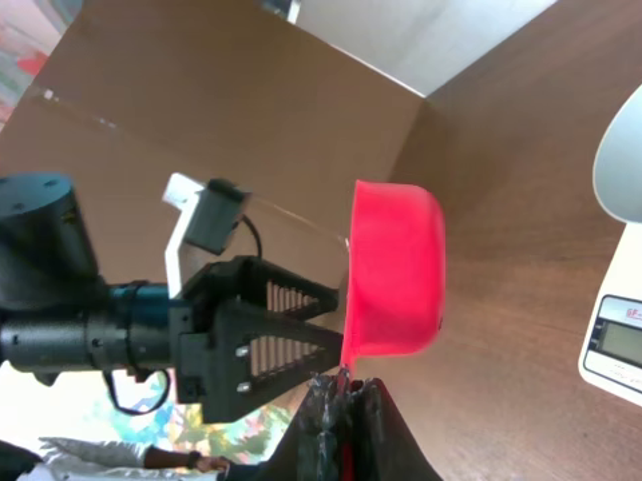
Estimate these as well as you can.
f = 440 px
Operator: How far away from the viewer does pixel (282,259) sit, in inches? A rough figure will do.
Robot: 39 inches.
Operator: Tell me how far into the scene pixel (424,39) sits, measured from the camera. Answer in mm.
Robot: 850 millimeters.
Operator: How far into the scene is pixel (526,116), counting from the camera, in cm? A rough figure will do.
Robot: 55 centimeters.
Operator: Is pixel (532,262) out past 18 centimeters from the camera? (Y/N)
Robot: Y.
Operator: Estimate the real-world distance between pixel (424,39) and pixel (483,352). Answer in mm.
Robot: 669 millimeters.
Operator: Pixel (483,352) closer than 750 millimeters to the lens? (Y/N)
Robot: Y.
